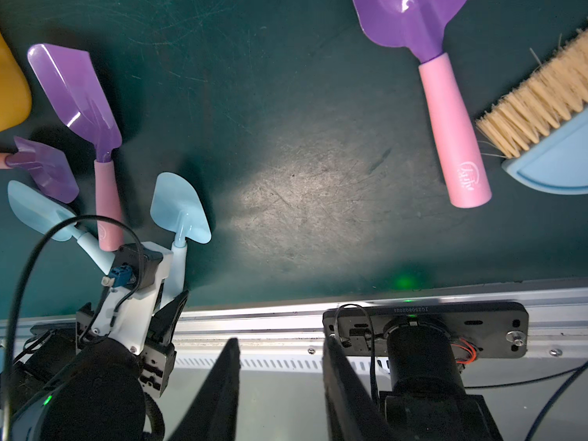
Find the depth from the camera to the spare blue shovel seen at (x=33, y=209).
Approximately 317 mm.
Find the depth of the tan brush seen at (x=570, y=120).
Approximately 184 mm.
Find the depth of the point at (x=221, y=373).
Approximately 76 mm.
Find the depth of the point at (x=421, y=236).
Approximately 255 mm.
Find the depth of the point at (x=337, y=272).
Approximately 294 mm.
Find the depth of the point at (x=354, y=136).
Approximately 218 mm.
